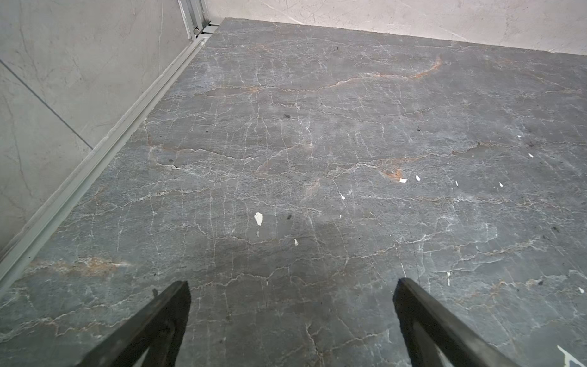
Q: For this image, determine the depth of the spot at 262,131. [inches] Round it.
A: 8 inches.
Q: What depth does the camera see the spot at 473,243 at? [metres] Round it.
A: 0.16 metres.
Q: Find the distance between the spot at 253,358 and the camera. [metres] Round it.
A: 0.12 metres.
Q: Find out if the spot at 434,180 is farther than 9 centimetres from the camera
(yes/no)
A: Yes.
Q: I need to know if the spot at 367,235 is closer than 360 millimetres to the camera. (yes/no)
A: Yes.
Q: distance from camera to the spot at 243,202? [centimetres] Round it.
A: 17 centimetres.
